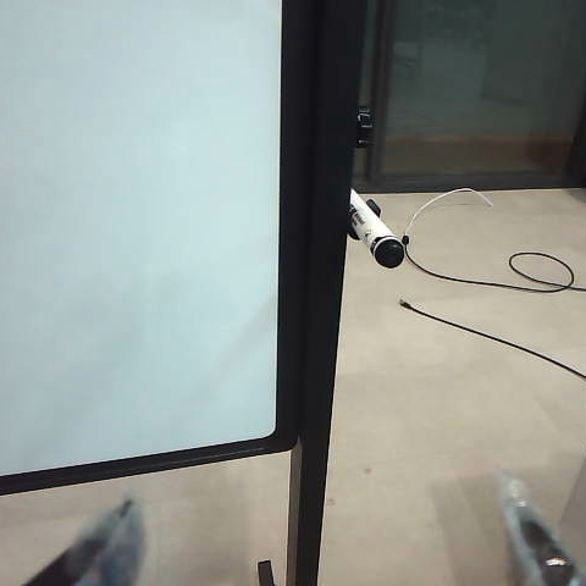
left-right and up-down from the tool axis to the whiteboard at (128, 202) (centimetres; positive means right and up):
[-11.7, -2.5]
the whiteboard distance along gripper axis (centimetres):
19.5
